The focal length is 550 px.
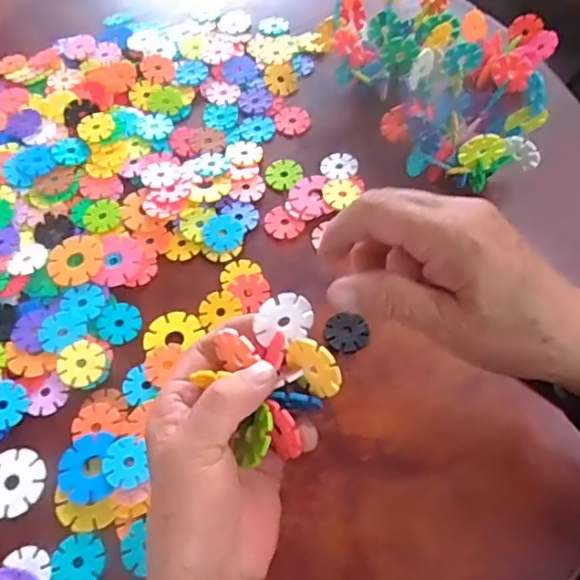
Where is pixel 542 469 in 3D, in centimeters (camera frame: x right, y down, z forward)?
(15.6, 11.1, 34.1)

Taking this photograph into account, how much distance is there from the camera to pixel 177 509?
0.227 m

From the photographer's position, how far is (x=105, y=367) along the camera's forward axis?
1.259 feet

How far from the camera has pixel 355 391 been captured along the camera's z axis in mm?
377

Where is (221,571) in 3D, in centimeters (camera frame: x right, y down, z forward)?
(-2.9, 11.9, 23.2)

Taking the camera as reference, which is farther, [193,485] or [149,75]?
[149,75]

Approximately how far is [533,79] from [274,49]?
0.800 ft

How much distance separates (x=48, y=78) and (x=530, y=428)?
501mm

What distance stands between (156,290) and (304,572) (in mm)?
220

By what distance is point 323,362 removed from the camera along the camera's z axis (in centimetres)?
26.6

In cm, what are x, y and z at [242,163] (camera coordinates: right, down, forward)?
(-4.1, -10.7, 46.6)

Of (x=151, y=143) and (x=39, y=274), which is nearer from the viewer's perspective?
(x=39, y=274)

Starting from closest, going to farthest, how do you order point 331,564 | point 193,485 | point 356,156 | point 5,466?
point 193,485 < point 331,564 < point 5,466 < point 356,156

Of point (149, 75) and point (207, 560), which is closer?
point (207, 560)

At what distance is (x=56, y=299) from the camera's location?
409mm

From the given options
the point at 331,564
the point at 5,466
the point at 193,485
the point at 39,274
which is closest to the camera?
the point at 193,485

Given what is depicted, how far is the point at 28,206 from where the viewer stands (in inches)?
17.64

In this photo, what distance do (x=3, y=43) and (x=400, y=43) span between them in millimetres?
405

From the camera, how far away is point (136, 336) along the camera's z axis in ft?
1.309

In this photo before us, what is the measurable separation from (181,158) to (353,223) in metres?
0.267

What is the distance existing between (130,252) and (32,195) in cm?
10.5

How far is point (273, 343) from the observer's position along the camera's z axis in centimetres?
27.7

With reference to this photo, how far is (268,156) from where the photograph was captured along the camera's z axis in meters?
0.477
